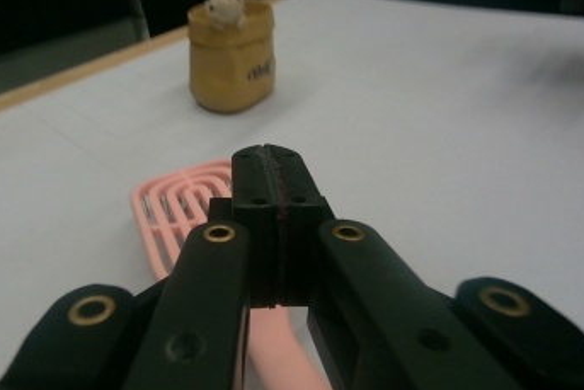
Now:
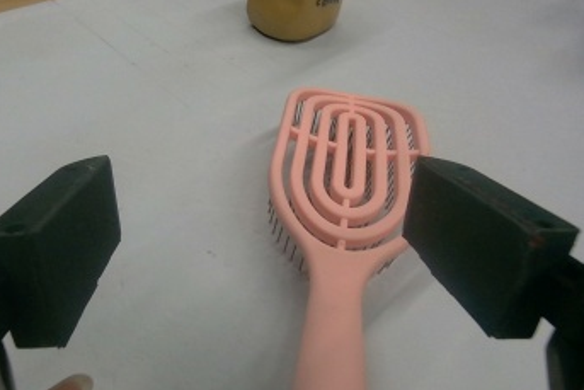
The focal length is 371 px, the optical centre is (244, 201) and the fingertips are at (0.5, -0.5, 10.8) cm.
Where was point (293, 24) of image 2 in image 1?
[231, 98]
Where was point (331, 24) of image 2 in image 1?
[268, 91]
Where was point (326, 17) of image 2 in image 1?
[260, 88]
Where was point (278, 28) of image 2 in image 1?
[219, 102]
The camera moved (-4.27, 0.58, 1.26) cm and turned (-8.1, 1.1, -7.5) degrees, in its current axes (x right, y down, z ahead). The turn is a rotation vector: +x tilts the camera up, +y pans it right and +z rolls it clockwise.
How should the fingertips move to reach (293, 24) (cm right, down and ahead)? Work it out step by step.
In image 1: (231, 98)
Lens distortion: small
With the camera's turn undone = (231, 98) rotated by (8.1, -1.1, 7.5) degrees = (241, 38)
Disparity in x = 241 − 293 = -52 px
Pixels from centre = 241 − 244 = -3 px
Depth = (focal length × move right − pixels from centre × move ahead) ÷ disparity = (371 × (-4.27) − (-3) × 1.26) ÷ (-52) = (-1584.17 − (-3.78)) ÷ (-52) = -1580.39 ÷ (-52) = 30.4 cm
Right of the camera = (x − centre x) × depth ÷ focal length = (293 − 244) × 30.4 ÷ 371 = 4.0 cm
Down from the camera = (y − centre y) × depth ÷ focal length = (24 − 201) × 30.4 ÷ 371 = -14.5 cm
From the fingertips = (right, down, depth) − fingertips = (4.0, -14.5, 30.4) − (0.5, -0.5, 10.8) = (3.5, -14.0, 19.6) cm
Between the fingers? no
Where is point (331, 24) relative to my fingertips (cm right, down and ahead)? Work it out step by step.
In image 1: (268, 91)
Lens distortion: small
With the camera's turn undone = (268, 91) rotated by (8.1, -1.1, 7.5) degrees = (280, 35)
Disparity in x = 280 − 331 = -51 px
Pixels from centre = 280 − 244 = 36 px
Depth = (focal length × move right − pixels from centre × move ahead) ÷ disparity = (371 × (-4.27) − 36 × 1.26) ÷ (-51) = (-1584.17 − 45.36) ÷ (-51) = -1629.53 ÷ (-51) = 32.0 cm
Right of the camera ≈ 7.6 cm
Down from the camera ≈ -15.4 cm
From the fingertips = (right, down, depth) − fingertips = (7.6, -15.4, 32.0) − (0.5, -0.5, 10.8) = (7.1, -14.9, 21.2) cm
Between the fingers? no
